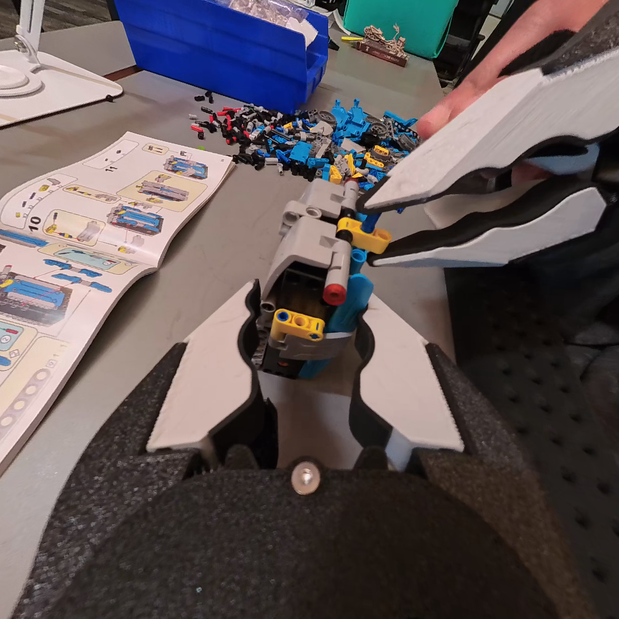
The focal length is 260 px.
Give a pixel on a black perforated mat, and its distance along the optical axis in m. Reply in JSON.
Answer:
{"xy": [535, 385], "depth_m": 0.196}

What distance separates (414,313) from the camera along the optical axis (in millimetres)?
241

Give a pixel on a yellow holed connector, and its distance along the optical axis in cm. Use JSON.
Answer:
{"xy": [363, 236], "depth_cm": 10.9}

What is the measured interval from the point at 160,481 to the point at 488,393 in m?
0.211

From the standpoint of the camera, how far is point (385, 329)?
99 millimetres

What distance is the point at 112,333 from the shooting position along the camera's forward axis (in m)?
0.175

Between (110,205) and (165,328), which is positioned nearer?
(165,328)

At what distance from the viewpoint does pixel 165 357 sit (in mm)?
85

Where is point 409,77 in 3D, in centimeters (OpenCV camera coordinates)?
(31.0, -71.5, 80.2)

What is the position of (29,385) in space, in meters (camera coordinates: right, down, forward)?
(-0.154, 0.042, 0.143)

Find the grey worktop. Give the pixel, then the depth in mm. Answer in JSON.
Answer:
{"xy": [187, 268], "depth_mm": 218}

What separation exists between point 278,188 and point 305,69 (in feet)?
0.709

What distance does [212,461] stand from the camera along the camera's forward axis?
0.213 ft

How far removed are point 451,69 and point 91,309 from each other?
11.976 feet

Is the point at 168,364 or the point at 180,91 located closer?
the point at 168,364

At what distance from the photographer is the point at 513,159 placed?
0.092 m

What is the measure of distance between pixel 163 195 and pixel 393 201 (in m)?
0.242

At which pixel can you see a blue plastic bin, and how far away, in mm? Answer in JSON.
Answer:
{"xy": [228, 50], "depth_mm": 380}

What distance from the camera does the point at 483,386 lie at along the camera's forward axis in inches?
7.59

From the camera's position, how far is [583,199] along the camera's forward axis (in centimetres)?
10.7

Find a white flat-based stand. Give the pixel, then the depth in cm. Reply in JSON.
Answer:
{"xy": [43, 77], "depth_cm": 33.8}

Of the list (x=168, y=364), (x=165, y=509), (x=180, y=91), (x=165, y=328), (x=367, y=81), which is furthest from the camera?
(x=367, y=81)
